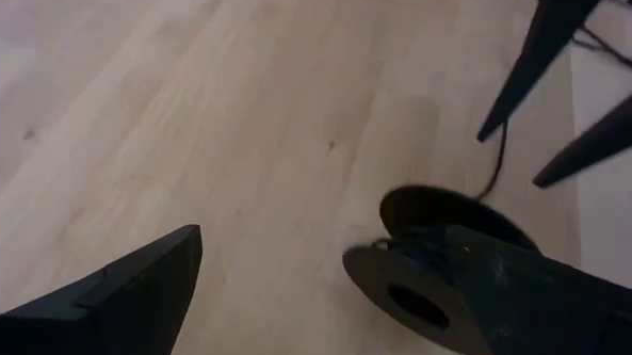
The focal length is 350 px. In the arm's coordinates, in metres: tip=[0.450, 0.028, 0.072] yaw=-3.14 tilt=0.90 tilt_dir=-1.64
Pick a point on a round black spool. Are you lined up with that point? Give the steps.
Round black spool: pixel (408, 289)
Spot straight below the gripper: (303, 290)
Gap right in the picture ≈ 0.036 m
Gap up in the picture ≈ -0.009 m
Picture right, in the arm's axes = (cos(yaw), sin(yaw)) = (cos(-3.14), sin(-3.14)) = (-1.000, -0.002)
Picture up, in the arm's axes = (-sin(yaw), cos(yaw)) = (0.002, -1.000)
Move = gap right × picture right + gap up × picture up = 0.036 × (-1.000, -0.002) + (-0.009) × (0.002, -1.000) = (-0.036, 0.009) m
Target = tip + move = (0.450, 0.028) + (-0.036, 0.009) = (0.414, 0.037) m
Distance to move = √((-0.036)² + 0.009²) = 0.037 m
Lined up (within 0.02 m)? 0.037 ≥ 0.02, so no
